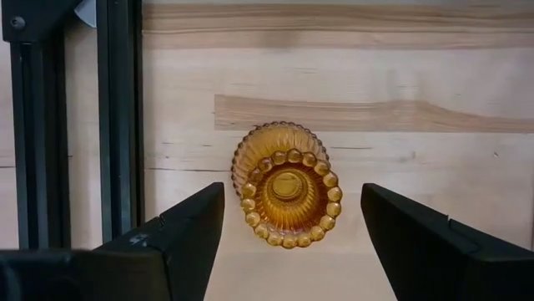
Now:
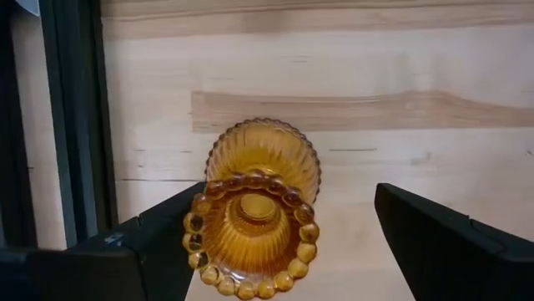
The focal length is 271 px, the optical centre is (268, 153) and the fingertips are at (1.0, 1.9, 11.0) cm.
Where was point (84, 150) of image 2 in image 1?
[124, 144]
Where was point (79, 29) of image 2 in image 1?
[126, 39]
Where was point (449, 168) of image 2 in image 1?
[430, 166]
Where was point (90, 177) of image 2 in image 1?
[127, 164]
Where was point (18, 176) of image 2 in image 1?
[60, 163]
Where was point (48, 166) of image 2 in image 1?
[86, 156]
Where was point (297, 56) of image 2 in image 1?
[304, 68]
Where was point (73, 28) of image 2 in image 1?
[121, 38]
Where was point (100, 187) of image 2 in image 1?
[133, 174]
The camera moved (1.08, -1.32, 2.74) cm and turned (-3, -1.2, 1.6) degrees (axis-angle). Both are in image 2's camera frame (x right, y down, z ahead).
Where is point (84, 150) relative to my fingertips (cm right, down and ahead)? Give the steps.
Match in image 1: (124, 144)
Lens distortion: small
Without the rotation = (124, 144) rotated by (3, 1.2, -1.6) degrees = (130, 134)
Shift in x = 130 − 84 = 46 px
Pixels from centre = 130 − 268 = -138 px
Depth = (focal length × move right − pixels from centre × move ahead) / shift = (271 × 1.08 − (-138) × 2.74) / 46 = (292.68 − (-378.12)) / 46 = 670.8 / 46 = 14.6 cm
Right of the camera = (x − centre x) × depth / focal length = (84 − 268) × 14.6 / 271 = -9.9 cm
Down from the camera = (y − centre y) × depth / focal length = (150 − 153) × 14.6 / 271 = -0.2 cm
Offset = (right, down, depth) − fingertips = (-9.9, -0.2, 14.6) − (1.0, 1.9, 11.0) = (-10.9, -2.1, 3.6) cm
Would closing now pinch that exact spot? no
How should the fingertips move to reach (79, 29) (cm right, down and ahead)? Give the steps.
Match in image 1: (126, 39)
Lens distortion: small
Without the rotation = (126, 39) rotated by (3, 1.2, -1.6) degrees = (127, 27)
Shift in x = 127 − 79 = 48 px
Pixels from centre = 127 − 268 = -141 px
Depth = (focal length × move right − pixels from centre × move ahead) / shift = (271 × 1.08 − (-141) × 2.74) / 48 = (292.68 − (-386.34)) / 48 = 679.02 / 48 = 14.1 cm
Right of the camera ≈ -10.0 cm
Down from the camera ≈ -6.5 cm
Offset = (right, down, depth) − fingertips = (-10.0, -6.5, 14.1) − (1.0, 1.9, 11.0) = (-11.0, -8.4, 3.1) cm
Would closing now pinch that exact spot? no
